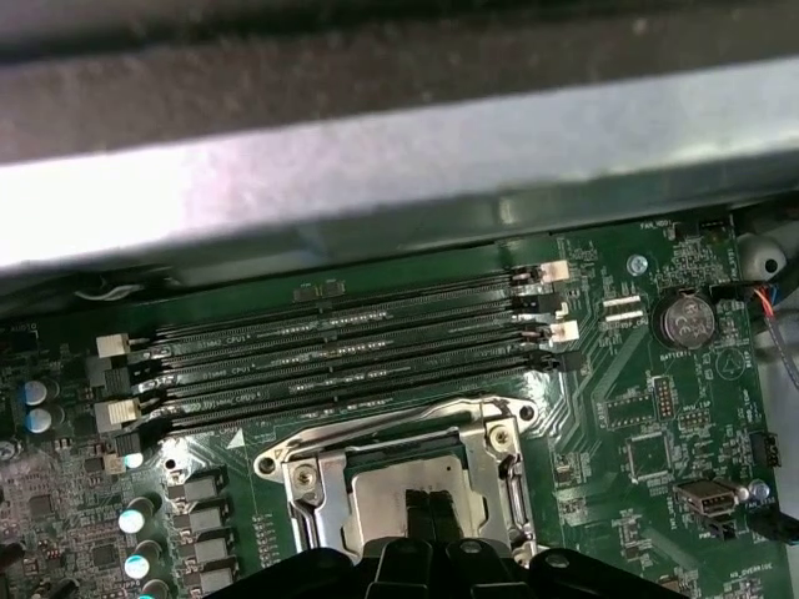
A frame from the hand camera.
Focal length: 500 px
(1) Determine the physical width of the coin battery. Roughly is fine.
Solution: Approx. 24 millimetres.
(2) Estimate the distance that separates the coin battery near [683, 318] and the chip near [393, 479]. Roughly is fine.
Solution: Approx. 121 millimetres.
